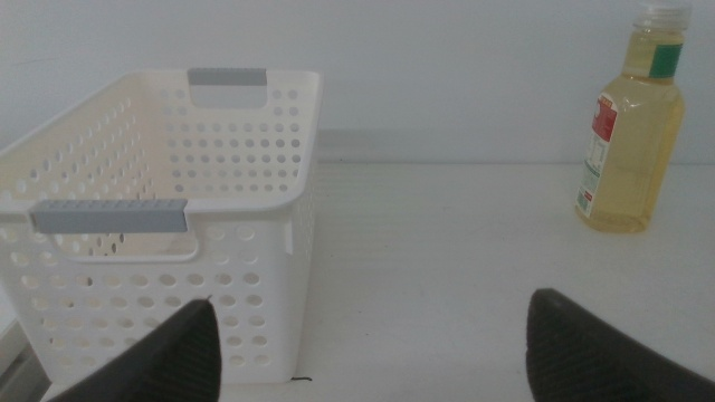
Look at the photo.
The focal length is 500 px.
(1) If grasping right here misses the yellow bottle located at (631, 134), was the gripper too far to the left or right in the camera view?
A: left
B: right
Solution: A: left
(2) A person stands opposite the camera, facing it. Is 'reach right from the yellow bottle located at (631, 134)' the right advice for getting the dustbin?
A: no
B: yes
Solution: B: yes
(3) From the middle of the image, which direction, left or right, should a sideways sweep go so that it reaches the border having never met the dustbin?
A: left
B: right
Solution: B: right
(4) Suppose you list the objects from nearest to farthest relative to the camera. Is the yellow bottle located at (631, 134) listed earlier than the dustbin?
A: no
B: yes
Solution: A: no
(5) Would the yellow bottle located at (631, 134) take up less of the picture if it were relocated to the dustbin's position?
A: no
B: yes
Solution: A: no
